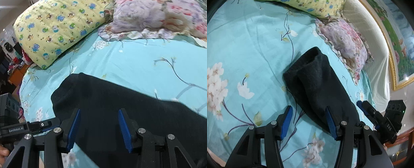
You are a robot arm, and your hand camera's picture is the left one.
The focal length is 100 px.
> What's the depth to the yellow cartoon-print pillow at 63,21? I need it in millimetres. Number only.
354
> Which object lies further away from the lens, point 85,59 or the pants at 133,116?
point 85,59
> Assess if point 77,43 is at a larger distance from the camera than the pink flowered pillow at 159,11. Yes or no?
Yes.
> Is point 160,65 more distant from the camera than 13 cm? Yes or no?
Yes.
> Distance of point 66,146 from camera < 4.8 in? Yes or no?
Yes.
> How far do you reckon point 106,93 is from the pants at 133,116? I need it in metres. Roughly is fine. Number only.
0.07
